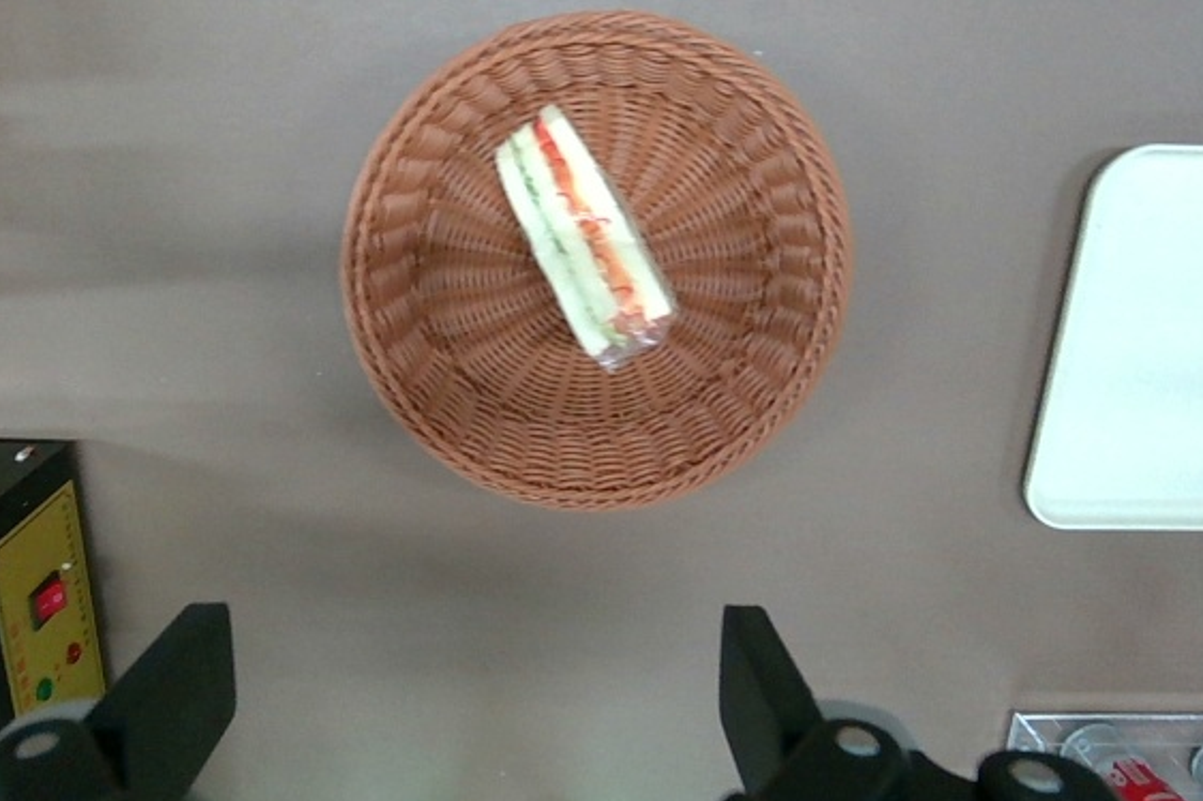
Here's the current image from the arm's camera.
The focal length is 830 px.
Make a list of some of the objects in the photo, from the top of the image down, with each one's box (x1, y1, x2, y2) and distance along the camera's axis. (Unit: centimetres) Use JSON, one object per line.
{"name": "brown wicker basket", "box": [342, 13, 852, 510], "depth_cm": 50.3}
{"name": "wrapped sandwich", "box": [494, 105, 674, 371], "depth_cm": 43.1}

